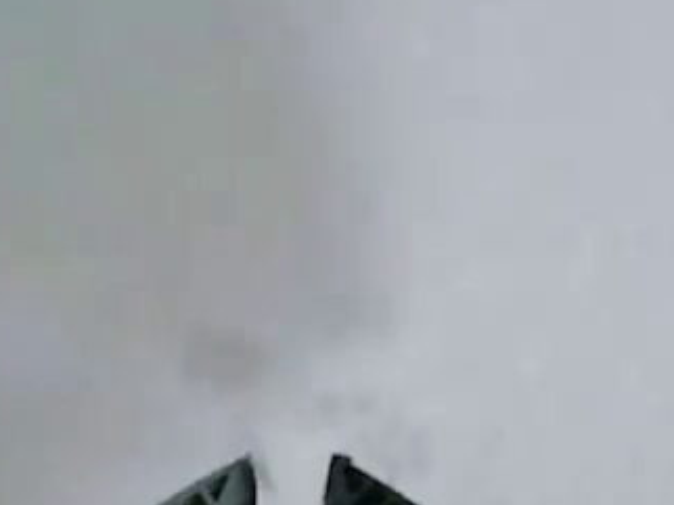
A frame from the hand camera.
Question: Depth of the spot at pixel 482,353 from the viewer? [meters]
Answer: Approximately 0.14 meters.

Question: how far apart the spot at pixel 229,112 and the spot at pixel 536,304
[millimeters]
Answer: 54 millimeters or so.

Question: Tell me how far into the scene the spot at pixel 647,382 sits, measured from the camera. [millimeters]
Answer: The depth is 144 millimeters.

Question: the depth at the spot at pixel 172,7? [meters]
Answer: The camera is 0.14 meters from the spot at pixel 172,7.

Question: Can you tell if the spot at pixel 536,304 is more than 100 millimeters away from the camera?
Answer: Yep

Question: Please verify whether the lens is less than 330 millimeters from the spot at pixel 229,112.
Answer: Yep

